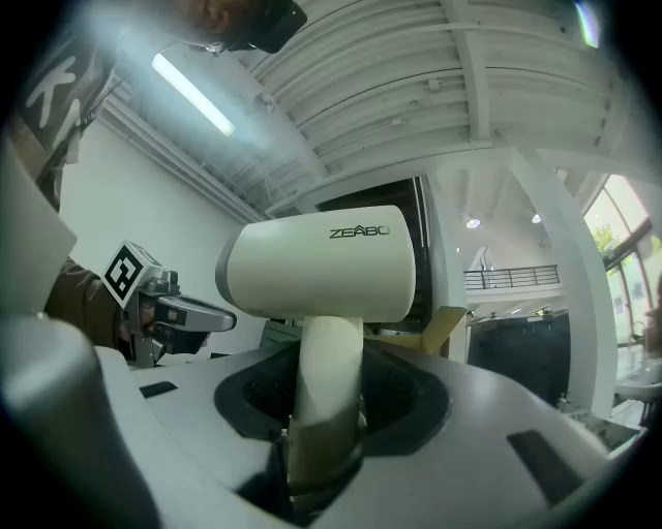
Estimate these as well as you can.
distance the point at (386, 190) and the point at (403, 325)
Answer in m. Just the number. 1.59
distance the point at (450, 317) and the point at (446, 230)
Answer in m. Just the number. 0.66
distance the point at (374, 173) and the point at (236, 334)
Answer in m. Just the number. 2.97
